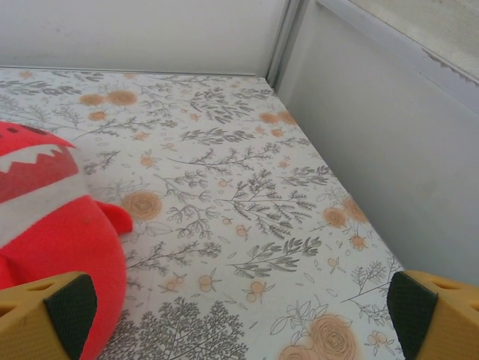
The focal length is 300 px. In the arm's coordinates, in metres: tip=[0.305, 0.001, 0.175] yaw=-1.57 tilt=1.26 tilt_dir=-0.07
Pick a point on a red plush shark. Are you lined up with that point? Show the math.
Red plush shark: pixel (52, 217)
Going straight down, the gripper lands: below the picture
Offset right in the picture ~ -0.112 m
Offset up in the picture ~ 0.080 m
Picture right, in the arm's axes = (cos(yaw), sin(yaw)) = (cos(-1.57), sin(-1.57)) = (0.001, -1.000)
Picture up, in the arm's axes = (-sin(yaw), cos(yaw)) = (1.000, 0.001)
Move = offset right * picture right + offset up * picture up = -0.112 * (0.001, -1.000) + 0.080 * (1.000, 0.001) = (0.080, 0.112) m
Target = tip + move = (0.305, 0.001) + (0.080, 0.112) = (0.385, 0.113) m
Distance to move = sqrt(0.080**2 + 0.112**2) = 0.138 m
Lined up (within 0.02 m)? 0.138 >= 0.02, so no
